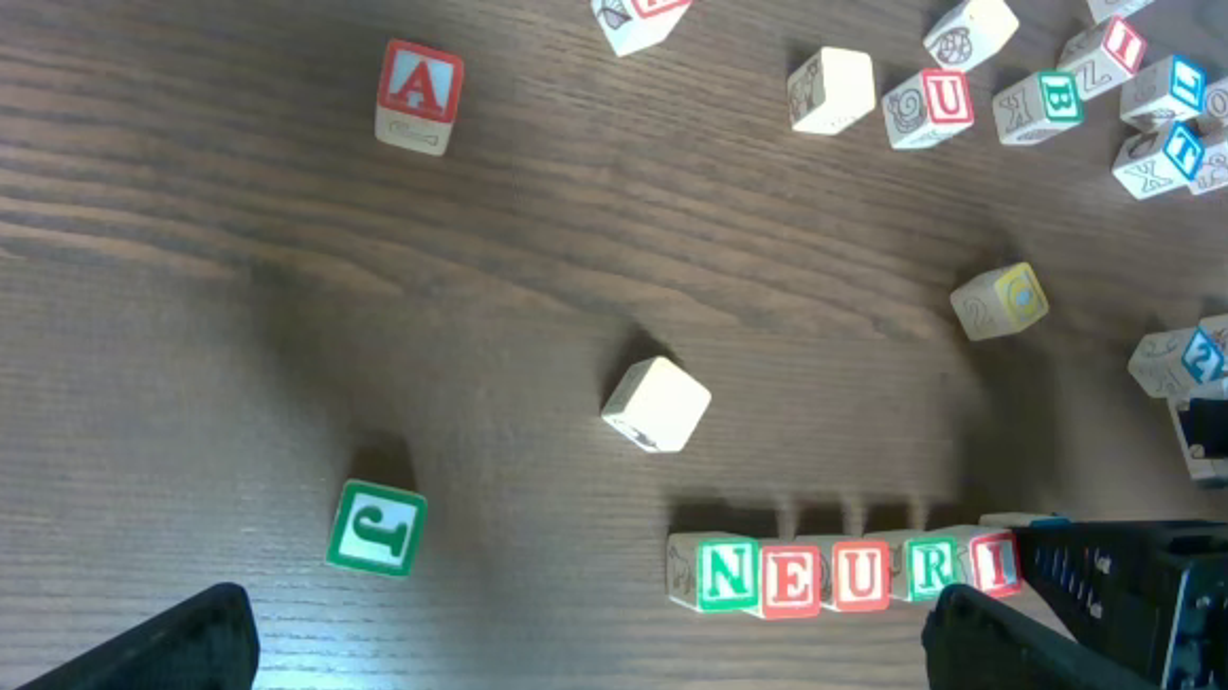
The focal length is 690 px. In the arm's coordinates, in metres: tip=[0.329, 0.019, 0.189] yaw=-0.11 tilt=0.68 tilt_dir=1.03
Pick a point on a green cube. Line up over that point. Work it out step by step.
Green cube: at (380, 517)
Spot straight below the gripper: (423, 530)
Gap right in the image ≈ -0.019 m
Gap up in the image ≈ 0.007 m
Image right, in the arm's axes = (cos(yaw), sin(yaw)) = (cos(-0.11), sin(-0.11)) = (0.994, -0.110)
Image up, in the arm's axes = (-sin(yaw), cos(yaw)) = (0.110, 0.994)
Move = gap right · image right + gap up · image up = -0.019 · (0.994, -0.110) + 0.007 · (0.110, 0.994) = (-0.018, 0.009) m
Goal = tip + move = (0.329, 0.019) + (-0.018, 0.009) = (0.311, 0.028) m
Distance to move = √((-0.018)² + 0.009²) = 0.02012 m
Already lined up (within 0.02 m)? 0.02012 ≥ 0.02, so no
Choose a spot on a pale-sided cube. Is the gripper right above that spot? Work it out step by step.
Pale-sided cube: at (831, 85)
Spot straight below the gripper: (423, 530)
Gap right in the image ≈ 0.180 m
Gap up in the image ≈ 0.214 m
Image right, in the arm's axes = (cos(yaw), sin(yaw)) = (cos(-0.11), sin(-0.11)) = (0.994, -0.110)
Image up, in the arm's axes = (-sin(yaw), cos(yaw)) = (0.110, 0.994)
Move = gap right · image right + gap up · image up = 0.180 · (0.994, -0.110) + 0.214 · (0.110, 0.994) = (0.202, 0.193) m
Goal = tip + move = (0.329, 0.019) + (0.202, 0.193) = (0.531, 0.212) m
Distance to move = √(0.202² + 0.193²) = 0.279 m
Lined up (within 0.02 m)? 0.279 ≥ 0.02, so no
